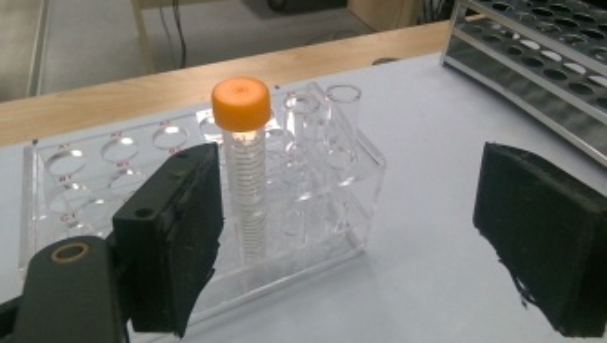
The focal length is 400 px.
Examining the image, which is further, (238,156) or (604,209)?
(238,156)

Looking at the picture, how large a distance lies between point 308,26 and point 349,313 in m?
2.052

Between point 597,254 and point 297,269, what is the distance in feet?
0.558

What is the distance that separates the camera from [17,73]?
5.348ft

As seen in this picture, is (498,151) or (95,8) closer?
(498,151)

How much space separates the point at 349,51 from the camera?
46.7 centimetres

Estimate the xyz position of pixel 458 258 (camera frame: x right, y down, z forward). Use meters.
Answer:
(0.094, 0.052, 0.237)

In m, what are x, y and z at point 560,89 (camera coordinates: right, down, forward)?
(0.202, -0.064, 0.303)

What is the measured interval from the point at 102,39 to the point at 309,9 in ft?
3.623

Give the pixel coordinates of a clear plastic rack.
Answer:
(97, 182)

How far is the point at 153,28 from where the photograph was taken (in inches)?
76.37

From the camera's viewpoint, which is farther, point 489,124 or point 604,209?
point 489,124

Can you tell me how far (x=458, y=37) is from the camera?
1.237ft

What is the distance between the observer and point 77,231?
0.156 metres

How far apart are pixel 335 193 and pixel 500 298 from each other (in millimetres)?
115

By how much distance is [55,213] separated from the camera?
0.162 metres

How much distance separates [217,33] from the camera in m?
1.980

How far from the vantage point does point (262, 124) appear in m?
0.143
